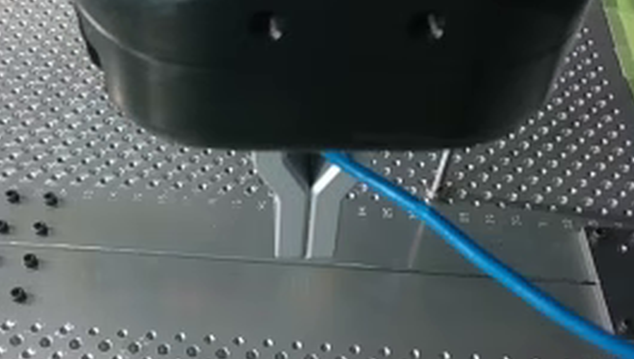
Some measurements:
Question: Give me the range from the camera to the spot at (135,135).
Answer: around 0.616 metres

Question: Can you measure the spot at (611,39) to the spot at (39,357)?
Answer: around 0.615 metres

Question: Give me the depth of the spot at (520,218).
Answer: around 0.590 metres

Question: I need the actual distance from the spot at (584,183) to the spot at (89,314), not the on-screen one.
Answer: around 0.409 metres

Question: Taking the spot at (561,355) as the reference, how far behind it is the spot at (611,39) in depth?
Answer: around 0.251 metres

